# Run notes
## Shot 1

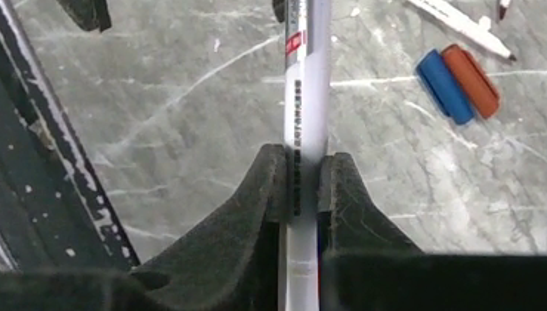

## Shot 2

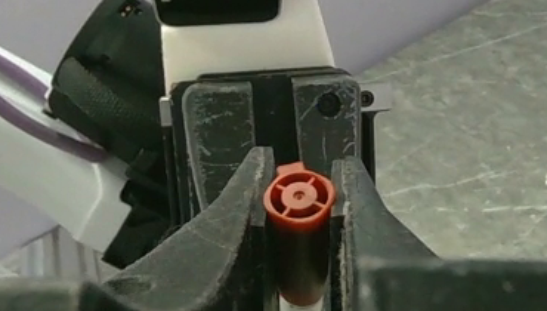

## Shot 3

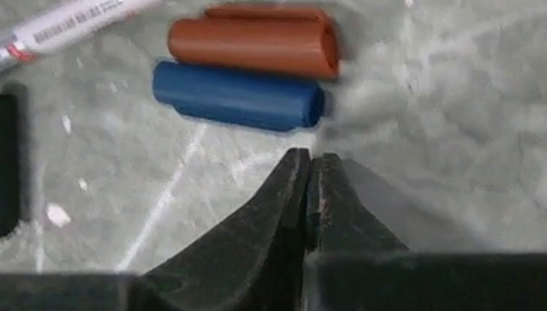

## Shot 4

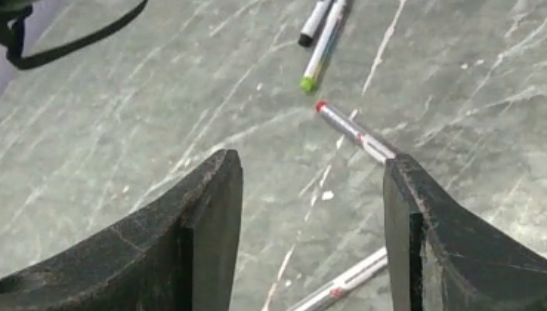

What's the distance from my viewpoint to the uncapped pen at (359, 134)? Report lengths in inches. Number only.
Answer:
16.6
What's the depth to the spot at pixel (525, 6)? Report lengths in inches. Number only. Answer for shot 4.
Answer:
15.4
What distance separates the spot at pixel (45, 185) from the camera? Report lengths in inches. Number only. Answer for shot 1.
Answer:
14.2
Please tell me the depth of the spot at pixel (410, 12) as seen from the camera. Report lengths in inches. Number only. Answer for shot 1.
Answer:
12.8
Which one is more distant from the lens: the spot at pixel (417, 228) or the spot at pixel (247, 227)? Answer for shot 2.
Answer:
spot at pixel (417, 228)
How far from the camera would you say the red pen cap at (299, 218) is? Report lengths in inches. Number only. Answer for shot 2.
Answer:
4.5
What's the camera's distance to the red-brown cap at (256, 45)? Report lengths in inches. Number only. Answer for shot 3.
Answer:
5.6
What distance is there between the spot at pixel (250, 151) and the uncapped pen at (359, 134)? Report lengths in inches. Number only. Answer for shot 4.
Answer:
3.8
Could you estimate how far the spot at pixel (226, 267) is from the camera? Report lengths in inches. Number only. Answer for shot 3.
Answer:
3.3
